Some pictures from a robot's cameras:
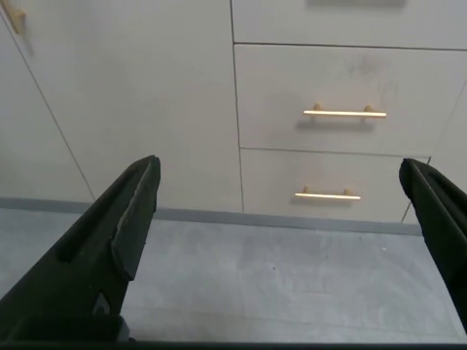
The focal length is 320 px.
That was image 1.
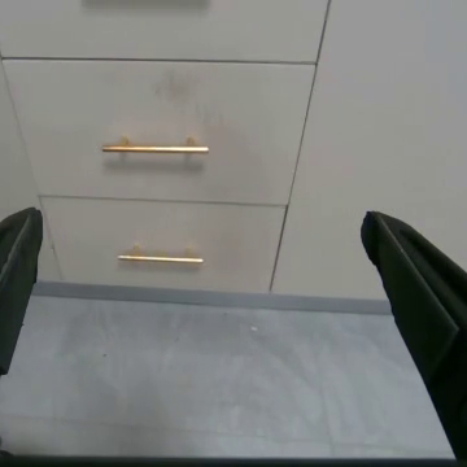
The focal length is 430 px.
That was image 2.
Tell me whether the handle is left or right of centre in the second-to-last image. Right
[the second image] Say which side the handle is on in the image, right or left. Left
